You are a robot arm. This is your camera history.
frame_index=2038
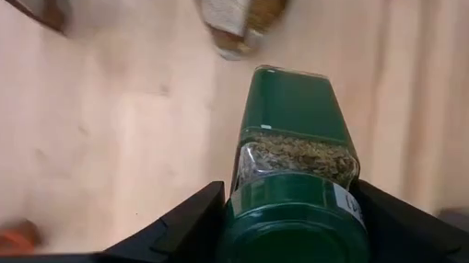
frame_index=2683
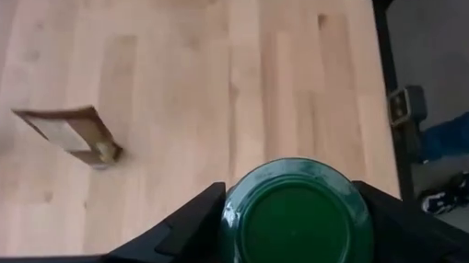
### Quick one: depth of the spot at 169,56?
46 centimeters

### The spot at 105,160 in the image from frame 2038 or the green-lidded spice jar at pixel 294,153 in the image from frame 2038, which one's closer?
the green-lidded spice jar at pixel 294,153 in the image from frame 2038

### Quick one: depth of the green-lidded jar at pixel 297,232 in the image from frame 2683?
8 centimeters

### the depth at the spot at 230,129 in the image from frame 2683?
42 centimeters

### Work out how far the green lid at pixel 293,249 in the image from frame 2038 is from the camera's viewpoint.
8 centimeters

